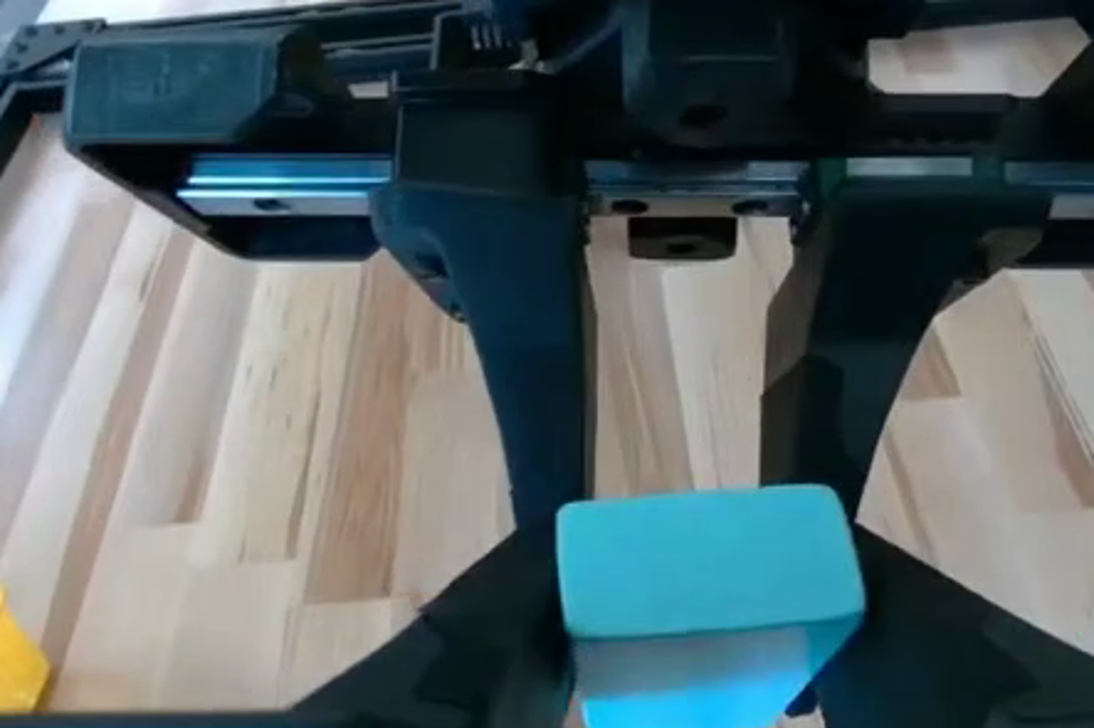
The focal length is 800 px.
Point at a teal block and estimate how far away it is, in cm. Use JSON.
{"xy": [709, 576], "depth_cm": 8.2}
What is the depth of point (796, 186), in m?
0.132
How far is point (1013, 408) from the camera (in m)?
0.378
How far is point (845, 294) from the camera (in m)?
0.127
